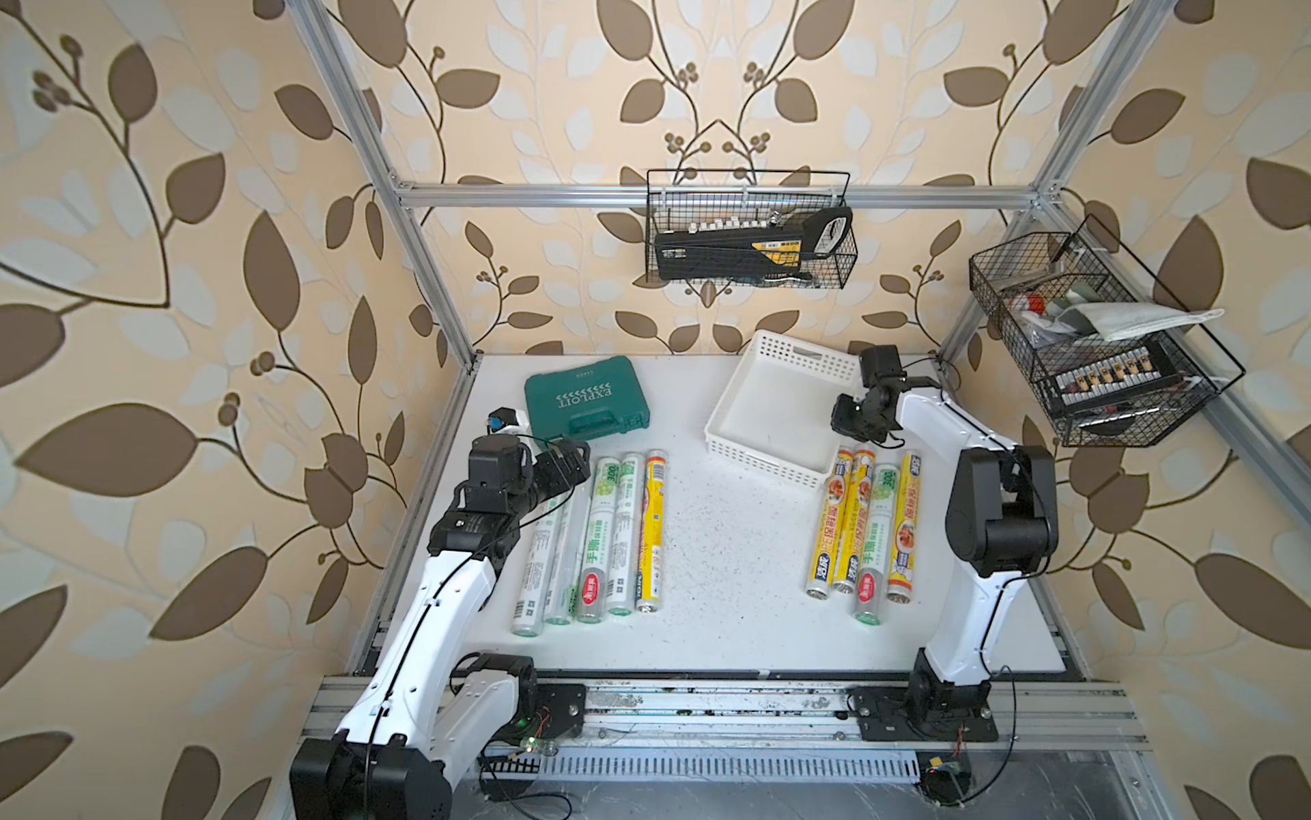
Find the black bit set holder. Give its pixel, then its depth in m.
(1151, 365), 0.661 m
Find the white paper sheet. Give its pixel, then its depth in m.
(1112, 320), 0.648 m
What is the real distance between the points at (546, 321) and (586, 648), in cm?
71.7
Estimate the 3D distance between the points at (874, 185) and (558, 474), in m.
0.763
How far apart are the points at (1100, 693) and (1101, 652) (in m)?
0.065
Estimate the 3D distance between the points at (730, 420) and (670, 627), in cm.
44.8
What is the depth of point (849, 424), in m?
0.905
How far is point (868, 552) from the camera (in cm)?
87.5
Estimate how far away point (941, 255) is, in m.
1.044
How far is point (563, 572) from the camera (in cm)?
85.4
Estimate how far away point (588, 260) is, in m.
1.055
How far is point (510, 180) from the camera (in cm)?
93.5
